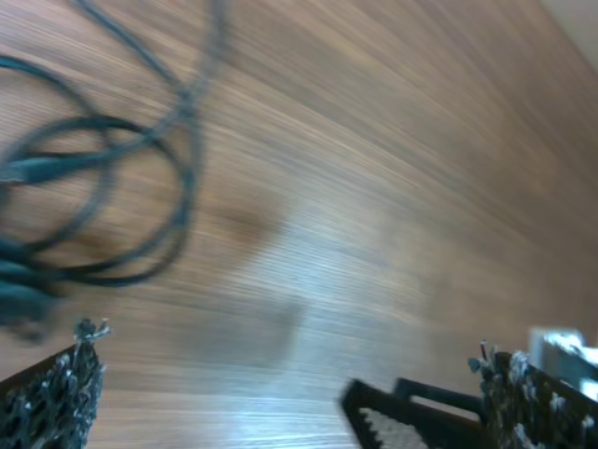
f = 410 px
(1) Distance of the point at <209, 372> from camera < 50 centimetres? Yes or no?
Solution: Yes
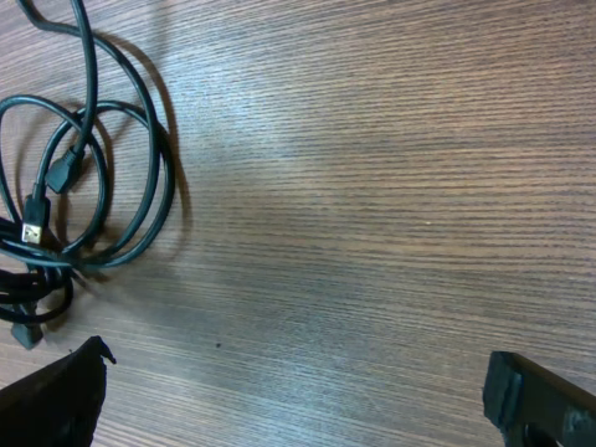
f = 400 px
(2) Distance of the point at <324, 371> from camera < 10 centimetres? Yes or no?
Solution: No
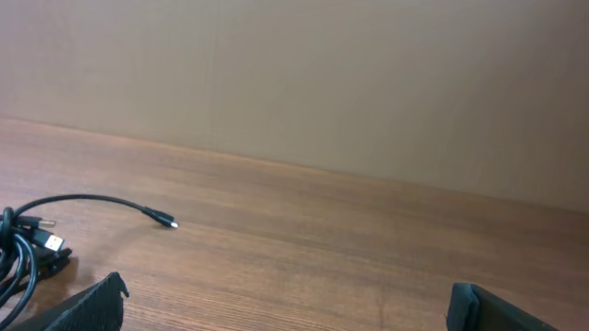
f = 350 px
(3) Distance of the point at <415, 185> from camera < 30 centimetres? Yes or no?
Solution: No
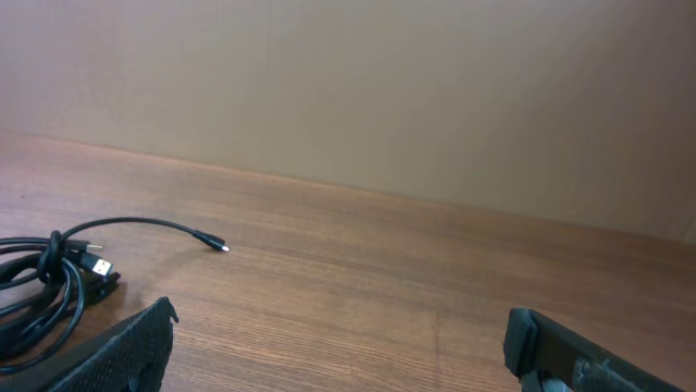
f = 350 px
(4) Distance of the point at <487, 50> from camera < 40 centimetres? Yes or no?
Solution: No
